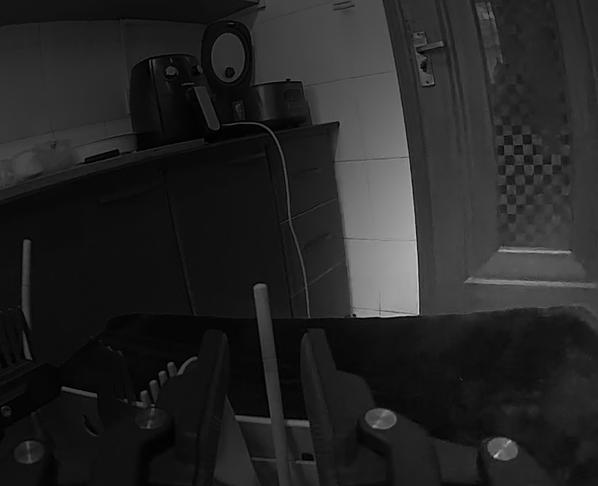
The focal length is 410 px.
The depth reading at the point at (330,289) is 1.50m.
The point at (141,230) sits 0.81m from the camera.
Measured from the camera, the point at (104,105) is 1.21m away.
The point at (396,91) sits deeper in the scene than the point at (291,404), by 0.98m.
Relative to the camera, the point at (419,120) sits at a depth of 1.26m.
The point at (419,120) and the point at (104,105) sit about 1.05m from each other.
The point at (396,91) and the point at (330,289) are 0.75m apart.
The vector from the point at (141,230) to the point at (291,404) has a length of 0.62m.
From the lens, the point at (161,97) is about 1.06m away.
